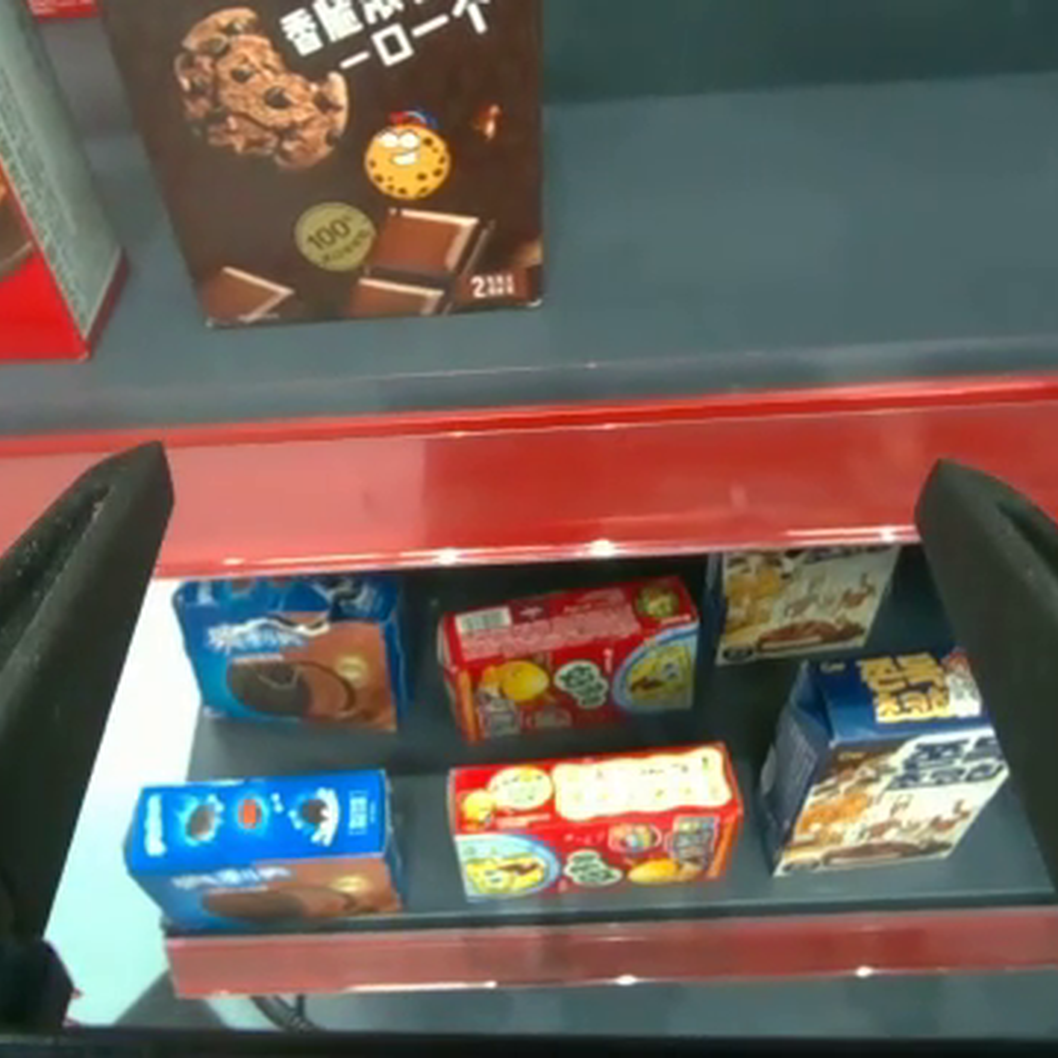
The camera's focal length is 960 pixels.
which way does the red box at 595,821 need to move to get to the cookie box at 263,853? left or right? left
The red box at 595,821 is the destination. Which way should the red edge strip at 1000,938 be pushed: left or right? left
